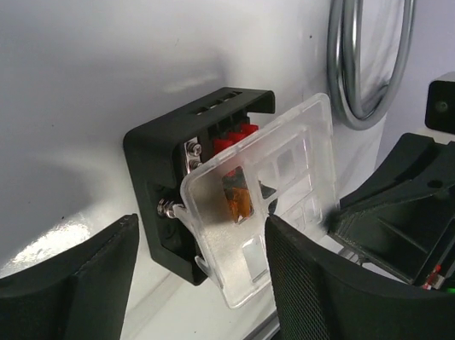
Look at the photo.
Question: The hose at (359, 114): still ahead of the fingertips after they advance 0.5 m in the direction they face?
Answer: No.

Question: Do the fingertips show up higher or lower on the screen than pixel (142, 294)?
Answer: Higher.

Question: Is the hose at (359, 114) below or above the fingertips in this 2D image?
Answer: Above.

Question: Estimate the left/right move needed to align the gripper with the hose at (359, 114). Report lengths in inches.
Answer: Right: 7.2 in.

